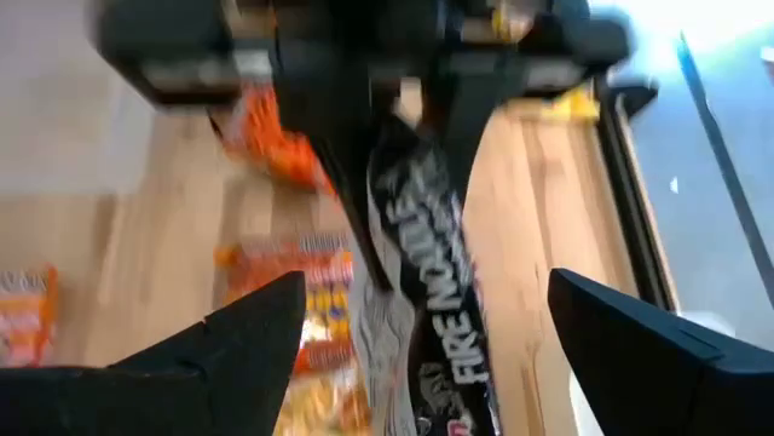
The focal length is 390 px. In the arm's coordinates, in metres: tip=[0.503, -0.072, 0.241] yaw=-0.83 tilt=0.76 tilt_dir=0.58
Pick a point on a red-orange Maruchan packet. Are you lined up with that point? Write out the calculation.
Red-orange Maruchan packet: pixel (28, 286)
Spot straight below the gripper: (432, 286)
Error right in the image ~ -0.247 m
Error up in the image ~ 0.036 m
Image right, in the arm's axes = (cos(yaw), sin(yaw)) = (cos(-0.83), sin(-0.83)) = (0.675, -0.738)
Image up, in the arm's axes = (-sin(yaw), cos(yaw)) = (0.738, 0.675)
Move = error right * image right + error up * image up = -0.247 * (0.675, -0.738) + 0.036 * (0.738, 0.675) = (-0.140, 0.207) m
New position = tip + move = (0.503, -0.072) + (-0.140, 0.207) = (0.363, 0.135) m
Length of the move = sqrt((-0.140)**2 + 0.207**2) = 0.250 m
Lined up (within 0.02 m)? 0.250 >= 0.02, so no
